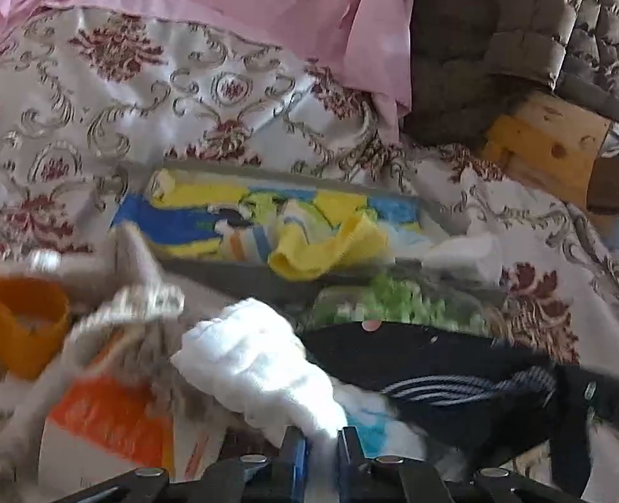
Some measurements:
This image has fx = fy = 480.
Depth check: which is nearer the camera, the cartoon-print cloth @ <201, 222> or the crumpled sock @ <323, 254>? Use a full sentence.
Weighing the cartoon-print cloth @ <201, 222> against the crumpled sock @ <323, 254> for camera distance, the nearer is the crumpled sock.
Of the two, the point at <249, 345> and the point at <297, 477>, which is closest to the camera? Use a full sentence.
Measured from the camera, the closer of the point at <249, 345> and the point at <297, 477> is the point at <297, 477>.
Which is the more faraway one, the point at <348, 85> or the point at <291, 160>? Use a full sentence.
For the point at <348, 85> versus the point at <291, 160>, the deeper object is the point at <348, 85>.
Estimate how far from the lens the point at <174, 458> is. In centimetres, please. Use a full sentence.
The image puts the point at <174, 458> at a depth of 18.8 cm.
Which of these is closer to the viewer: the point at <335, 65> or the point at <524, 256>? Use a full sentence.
Between the point at <524, 256> and the point at <335, 65>, the nearer to the camera turns out to be the point at <524, 256>.
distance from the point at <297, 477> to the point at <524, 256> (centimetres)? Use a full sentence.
The segment joining the point at <297, 477> and the point at <524, 256> has a length of 51.5 cm.
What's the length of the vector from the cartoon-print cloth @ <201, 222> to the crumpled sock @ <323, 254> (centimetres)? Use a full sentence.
Going straight from the cartoon-print cloth @ <201, 222> to the crumpled sock @ <323, 254> covers 18.5 cm.
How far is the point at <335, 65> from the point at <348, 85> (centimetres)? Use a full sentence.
distance from the point at <335, 65> to the point at <348, 85> is roughly 7.0 cm
